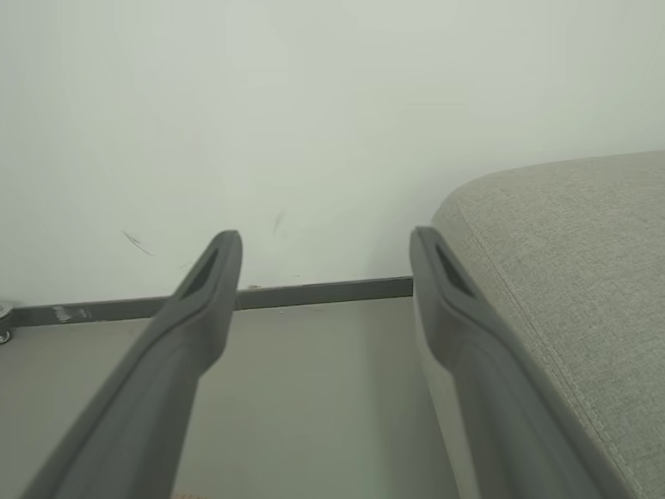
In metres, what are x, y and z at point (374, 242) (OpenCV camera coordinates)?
(0.080, -0.014, 0.822)

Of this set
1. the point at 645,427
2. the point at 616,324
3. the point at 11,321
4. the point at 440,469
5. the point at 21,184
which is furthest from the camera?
the point at 11,321

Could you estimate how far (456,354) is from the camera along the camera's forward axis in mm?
85

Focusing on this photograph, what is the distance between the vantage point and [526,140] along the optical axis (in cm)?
71.2

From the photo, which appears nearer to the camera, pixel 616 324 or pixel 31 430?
pixel 616 324

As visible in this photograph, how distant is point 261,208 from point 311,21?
0.313m

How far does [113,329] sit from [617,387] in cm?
88.1

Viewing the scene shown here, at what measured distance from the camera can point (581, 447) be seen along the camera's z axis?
0.204 ft

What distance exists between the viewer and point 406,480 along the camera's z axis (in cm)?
59.1

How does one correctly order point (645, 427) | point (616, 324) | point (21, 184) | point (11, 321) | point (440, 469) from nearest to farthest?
1. point (645, 427)
2. point (616, 324)
3. point (440, 469)
4. point (21, 184)
5. point (11, 321)

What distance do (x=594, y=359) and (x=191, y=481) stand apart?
21.82 inches

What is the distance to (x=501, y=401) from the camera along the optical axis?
0.229 feet

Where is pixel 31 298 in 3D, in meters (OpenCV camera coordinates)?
(-0.644, 0.104, 0.864)

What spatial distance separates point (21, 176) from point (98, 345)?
13.86 inches

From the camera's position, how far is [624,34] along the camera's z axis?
2.027ft

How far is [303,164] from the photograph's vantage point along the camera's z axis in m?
0.730

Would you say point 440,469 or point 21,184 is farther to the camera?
point 21,184

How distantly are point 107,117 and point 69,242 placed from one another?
0.277 meters

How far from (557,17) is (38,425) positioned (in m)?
1.019

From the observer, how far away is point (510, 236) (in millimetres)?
404

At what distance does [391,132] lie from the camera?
702 mm

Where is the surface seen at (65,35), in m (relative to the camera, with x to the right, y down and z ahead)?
(-0.397, -0.319, 0.613)

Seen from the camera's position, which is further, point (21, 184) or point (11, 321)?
point (11, 321)
